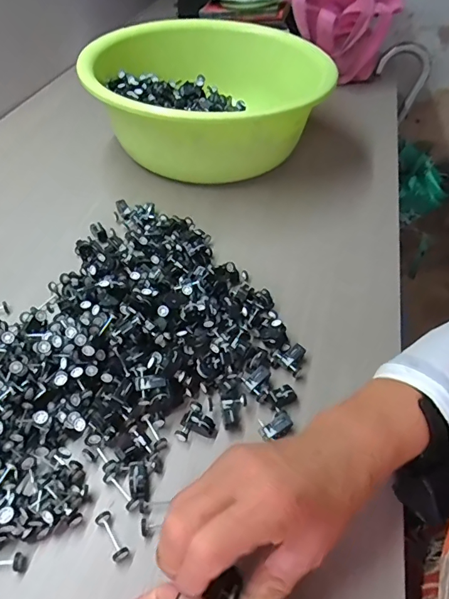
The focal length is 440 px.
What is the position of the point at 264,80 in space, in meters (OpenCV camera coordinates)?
(0.061, -0.338, 0.677)

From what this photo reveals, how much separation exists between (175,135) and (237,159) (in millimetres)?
90

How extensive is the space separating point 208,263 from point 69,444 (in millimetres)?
225

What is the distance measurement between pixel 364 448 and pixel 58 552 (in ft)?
0.69

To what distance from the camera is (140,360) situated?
359 millimetres

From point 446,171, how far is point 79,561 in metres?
2.51

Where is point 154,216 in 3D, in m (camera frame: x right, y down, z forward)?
(-0.083, -0.098, 0.524)

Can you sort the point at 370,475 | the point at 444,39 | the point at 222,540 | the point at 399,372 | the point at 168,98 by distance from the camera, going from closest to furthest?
1. the point at 222,540
2. the point at 370,475
3. the point at 399,372
4. the point at 168,98
5. the point at 444,39

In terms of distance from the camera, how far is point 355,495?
248 mm

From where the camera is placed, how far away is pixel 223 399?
354 mm

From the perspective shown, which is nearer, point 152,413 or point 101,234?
point 152,413

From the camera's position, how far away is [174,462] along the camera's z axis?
33.3 cm

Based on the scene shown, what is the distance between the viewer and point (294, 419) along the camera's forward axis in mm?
357

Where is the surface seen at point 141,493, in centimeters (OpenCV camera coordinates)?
(-5.8, 13.6, 30.8)

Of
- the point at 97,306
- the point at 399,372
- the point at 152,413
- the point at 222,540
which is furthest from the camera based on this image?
the point at 97,306

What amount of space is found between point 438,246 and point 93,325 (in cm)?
191.8

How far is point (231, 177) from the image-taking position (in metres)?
0.58

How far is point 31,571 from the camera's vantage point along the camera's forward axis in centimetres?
28.0

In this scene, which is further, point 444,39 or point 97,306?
point 444,39

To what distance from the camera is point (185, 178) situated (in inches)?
22.76

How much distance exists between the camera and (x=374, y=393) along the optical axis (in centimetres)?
30.7

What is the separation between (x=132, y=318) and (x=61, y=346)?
2.35 inches
